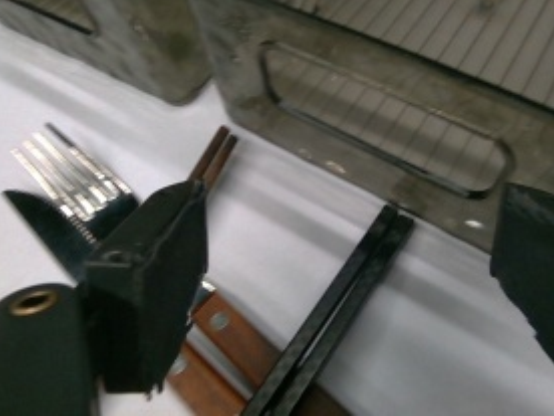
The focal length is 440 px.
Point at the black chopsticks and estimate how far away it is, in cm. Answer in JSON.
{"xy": [338, 308], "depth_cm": 15.0}
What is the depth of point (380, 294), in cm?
15.6
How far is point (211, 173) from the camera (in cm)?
18.1
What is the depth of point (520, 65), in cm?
20.4
